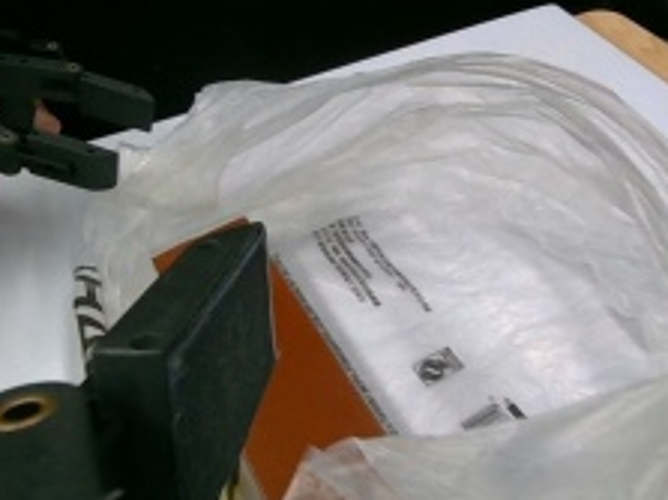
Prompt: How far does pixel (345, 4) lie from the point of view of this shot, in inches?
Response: Approximately 49.0 inches

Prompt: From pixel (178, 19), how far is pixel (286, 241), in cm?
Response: Approximately 91.5 centimetres

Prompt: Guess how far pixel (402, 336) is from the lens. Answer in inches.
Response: Approximately 13.2 inches

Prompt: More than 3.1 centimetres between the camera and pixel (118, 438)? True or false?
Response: True

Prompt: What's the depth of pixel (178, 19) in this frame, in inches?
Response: Approximately 45.6 inches

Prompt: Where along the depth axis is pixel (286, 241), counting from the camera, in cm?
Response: Approximately 36.9 centimetres

